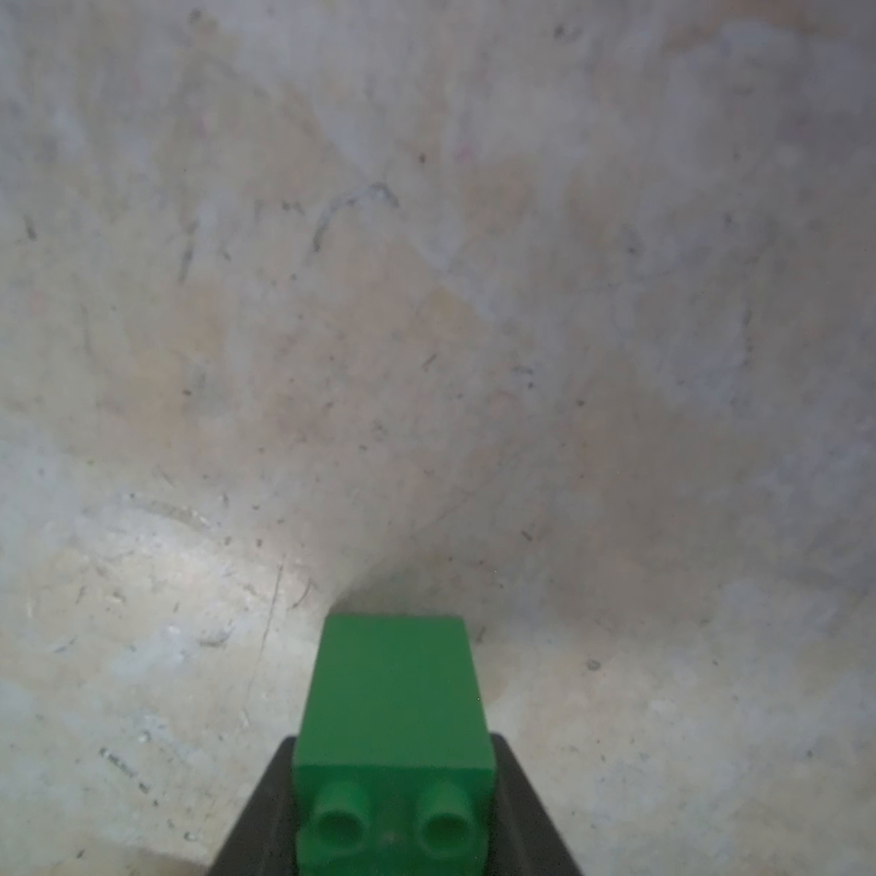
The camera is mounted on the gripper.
TCP aim correction toward the green lego brick @ [391, 705] = left: 0.2 centimetres and up: 1.4 centimetres
